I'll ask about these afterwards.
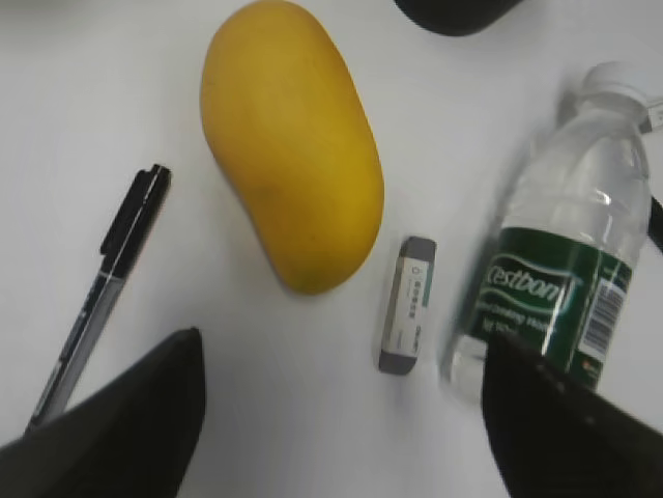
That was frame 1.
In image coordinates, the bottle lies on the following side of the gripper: right.
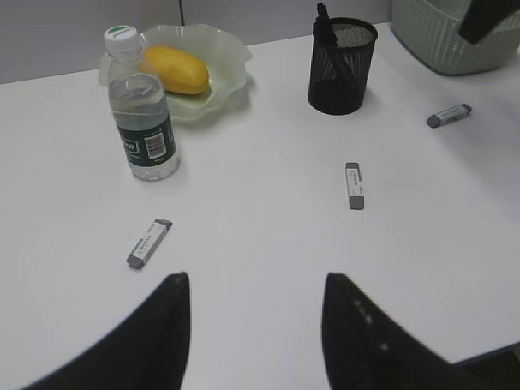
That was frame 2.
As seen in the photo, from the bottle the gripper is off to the right.
